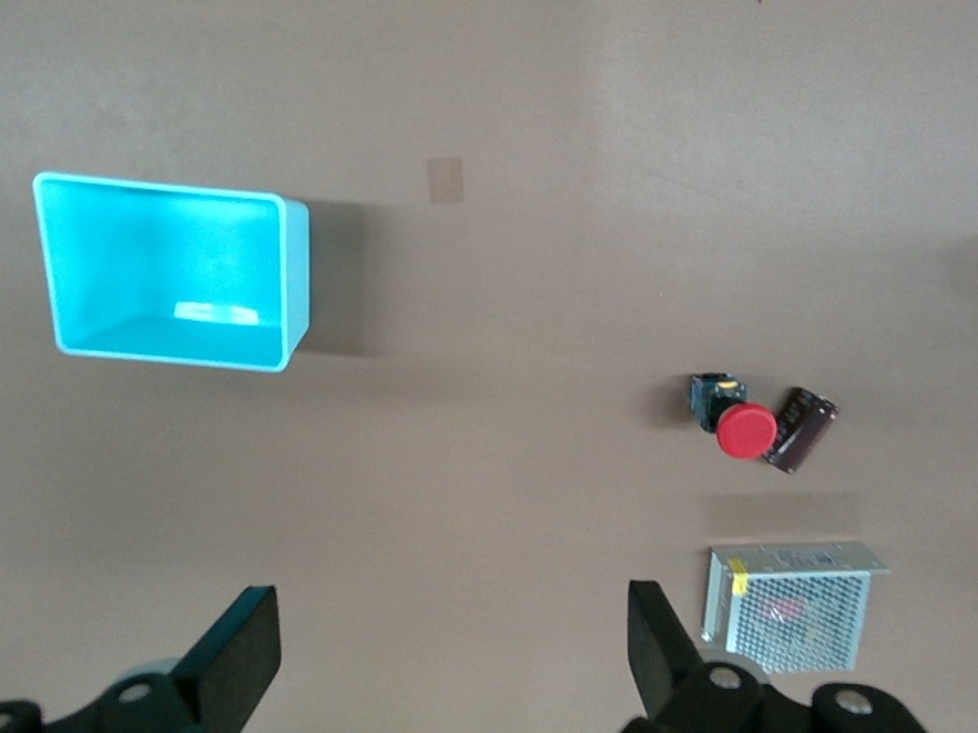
Query: In gripper terms, how much left/right and up/down until the tool tip points at the red button? (in centimeters) Roughly is fine. Don't use digits.
Result: right by seventeen centimetres, up by one centimetre
Query: What distance along the pointing axis separates the jaws from the red button? (in centimeters) Roughly is fine. Don't use digits.
Result: twenty-two centimetres
